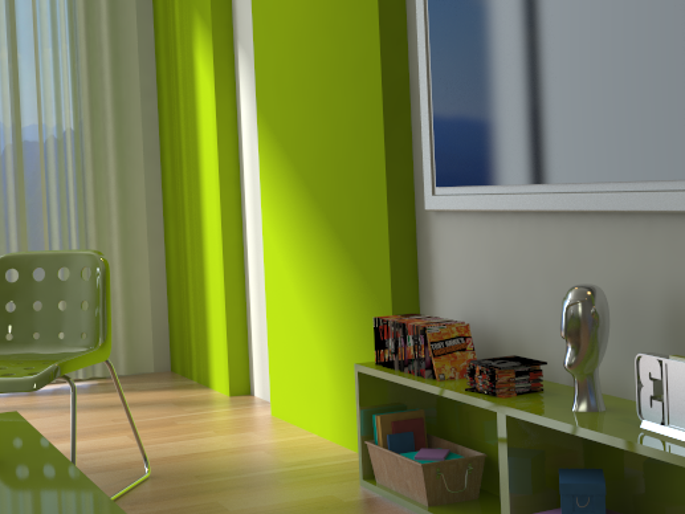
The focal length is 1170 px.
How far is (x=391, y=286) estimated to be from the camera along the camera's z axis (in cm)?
380

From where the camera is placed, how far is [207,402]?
17.0 ft

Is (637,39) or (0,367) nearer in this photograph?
(637,39)

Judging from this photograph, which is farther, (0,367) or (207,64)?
(207,64)

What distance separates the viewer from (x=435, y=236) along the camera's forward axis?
3728 mm

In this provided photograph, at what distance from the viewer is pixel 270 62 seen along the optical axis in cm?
458

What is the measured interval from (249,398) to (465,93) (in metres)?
2.24

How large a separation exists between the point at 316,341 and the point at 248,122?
122 centimetres

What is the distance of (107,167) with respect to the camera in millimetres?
5784

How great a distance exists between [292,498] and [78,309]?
945mm

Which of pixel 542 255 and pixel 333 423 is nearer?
pixel 542 255

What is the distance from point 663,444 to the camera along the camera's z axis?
96.7 inches

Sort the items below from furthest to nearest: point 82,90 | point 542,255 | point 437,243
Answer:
point 82,90 → point 437,243 → point 542,255

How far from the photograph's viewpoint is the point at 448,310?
3.69 metres

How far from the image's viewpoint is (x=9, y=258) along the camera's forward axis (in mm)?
3901

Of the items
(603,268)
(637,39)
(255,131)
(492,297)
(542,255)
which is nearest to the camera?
(637,39)

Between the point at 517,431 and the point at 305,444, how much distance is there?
148 centimetres

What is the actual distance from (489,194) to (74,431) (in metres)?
1.39

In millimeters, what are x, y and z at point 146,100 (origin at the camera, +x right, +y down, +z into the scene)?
(-1009, -809, 5975)

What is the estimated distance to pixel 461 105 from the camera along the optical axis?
347cm

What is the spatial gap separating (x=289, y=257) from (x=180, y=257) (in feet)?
4.58

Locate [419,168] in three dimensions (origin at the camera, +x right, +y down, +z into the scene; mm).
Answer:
(245, -284, 3788)

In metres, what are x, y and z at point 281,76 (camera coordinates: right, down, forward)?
(-0.23, -0.70, 4.50)
